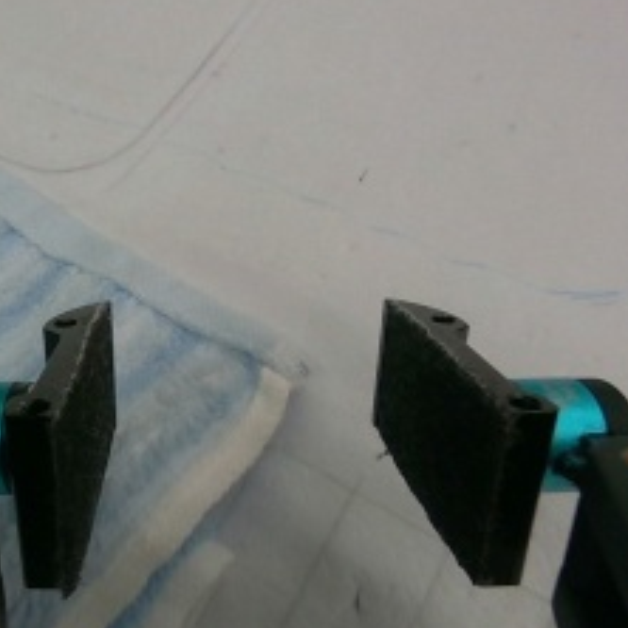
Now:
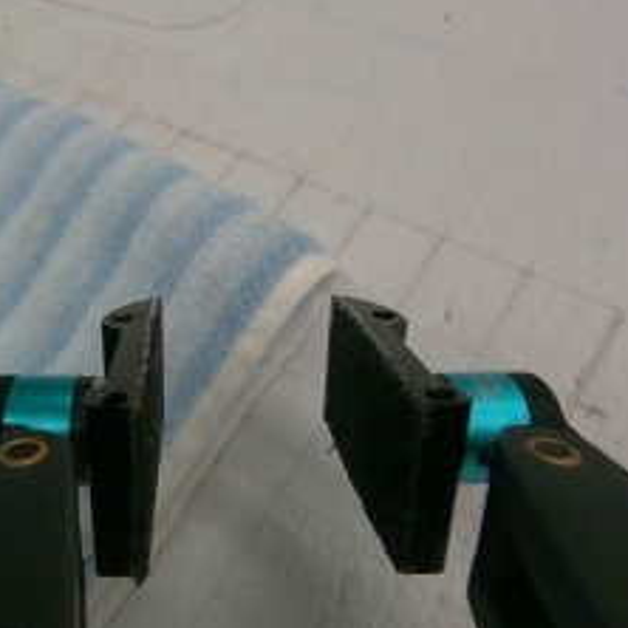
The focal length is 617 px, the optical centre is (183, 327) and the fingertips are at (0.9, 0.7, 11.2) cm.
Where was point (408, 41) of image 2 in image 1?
[320, 206]
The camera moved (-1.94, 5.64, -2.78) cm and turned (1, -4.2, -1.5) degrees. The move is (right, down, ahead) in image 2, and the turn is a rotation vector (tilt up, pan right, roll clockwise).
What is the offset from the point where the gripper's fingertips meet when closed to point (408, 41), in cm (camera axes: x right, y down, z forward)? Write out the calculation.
Same point in image 1: (320, 206)
Lens distortion: small
Without the rotation = (320, 206) rotated by (-1, 4.2, 1.5) degrees = (371, 219)
Disparity in y = 219 - 41 = 178 px
Pixels from centre = 219 - 327 = -108 px
Depth = (focal length * move down - pixels from centre * move ahead) / disparity = (617 * 5.64 - (-108) * (-2.78)) / 178 = (3479.88 - 300.24) / 178 = 3179.64 / 178 = 17.9 cm
Right of the camera = (x - centre x) * depth / focal length = (408 - 183) * 17.9 / 617 = 6.5 cm
Down from the camera = (y - centre y) * depth / focal length = (41 - 327) * 17.9 / 617 = -8.3 cm
Offset = (right, down, depth) - fingertips = (6.5, -8.3, 17.9) - (0.9, 0.7, 11.2) = (5.6, -9.0, 6.7) cm
Would closing now pinch that exact spot? no
